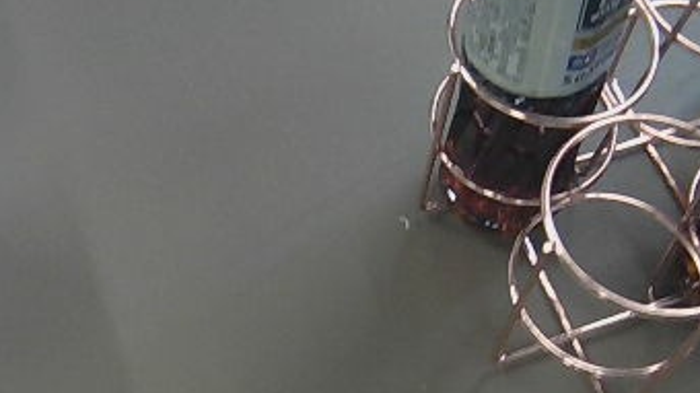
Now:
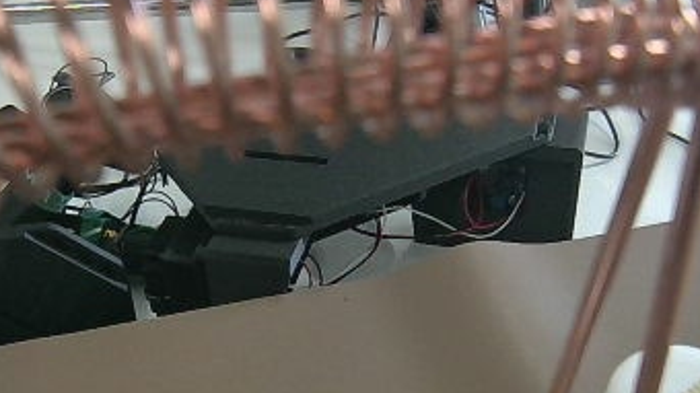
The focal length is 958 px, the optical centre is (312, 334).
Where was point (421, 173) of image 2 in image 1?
out of view
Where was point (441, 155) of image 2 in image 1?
out of view
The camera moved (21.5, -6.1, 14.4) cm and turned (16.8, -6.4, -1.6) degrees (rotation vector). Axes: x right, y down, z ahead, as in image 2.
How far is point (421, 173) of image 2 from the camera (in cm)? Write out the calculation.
Match in image 1: out of view, so can't triangulate
Depth ≈ 54.7 cm
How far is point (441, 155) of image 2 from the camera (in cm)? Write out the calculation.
Match in image 1: out of view, so can't triangulate
Depth ≈ 56.2 cm
